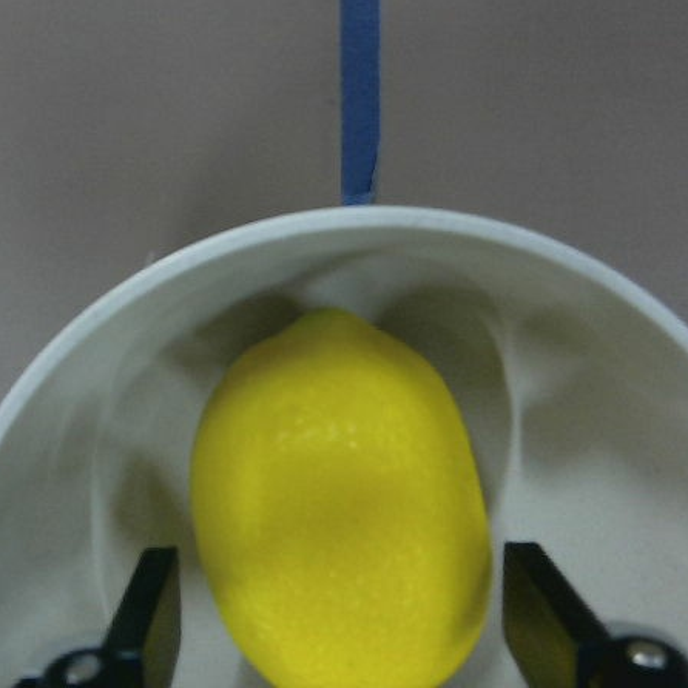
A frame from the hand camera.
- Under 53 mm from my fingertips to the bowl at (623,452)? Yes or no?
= no
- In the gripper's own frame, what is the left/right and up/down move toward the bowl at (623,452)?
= right 74 mm, then up 21 mm
